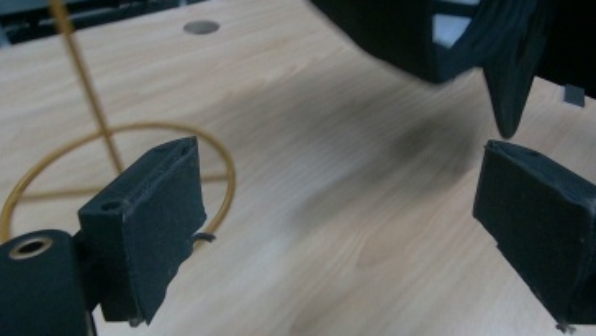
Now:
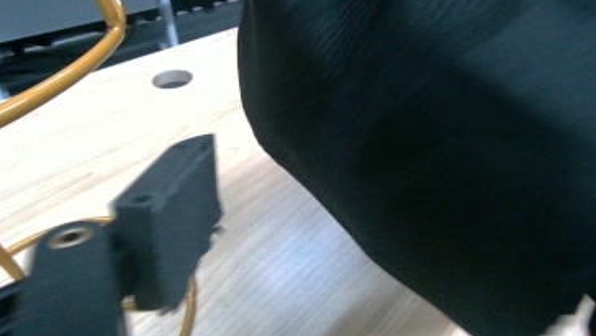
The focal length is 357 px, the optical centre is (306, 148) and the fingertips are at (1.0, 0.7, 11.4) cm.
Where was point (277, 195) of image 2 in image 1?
[298, 115]
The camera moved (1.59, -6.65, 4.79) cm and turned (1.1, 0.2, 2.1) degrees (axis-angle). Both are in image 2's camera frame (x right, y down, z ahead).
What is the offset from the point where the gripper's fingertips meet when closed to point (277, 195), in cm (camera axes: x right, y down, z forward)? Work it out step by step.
Match in image 1: (298, 115)
Lens distortion: small
Without the rotation = (298, 115) rotated by (-1.1, -0.2, -2.1) degrees = (296, 122)
Disparity in y = 122 − 195 = -73 px
Pixels from centre = 122 − 148 = -26 px
Depth = (focal length × move down − pixels from centre × move ahead) ÷ disparity = (357 × (-6.65) − (-26) × 4.79) ÷ (-73) = (-2374.05 − (-124.54)) ÷ (-73) = -2249.51 ÷ (-73) = 30.8 cm
Right of the camera = (x − centre x) × depth ÷ focal length = (277 − 306) × 30.8 ÷ 357 = -2.5 cm
Down from the camera = (y − centre y) × depth ÷ focal length = (195 − 148) × 30.8 ÷ 357 = 4.1 cm
From the fingertips = (right, down, depth) − fingertips = (-2.5, 4.1, 30.8) − (1.0, 0.7, 11.4) = (-3.5, 3.4, 19.4) cm
Is that point where the fingertips would close? no
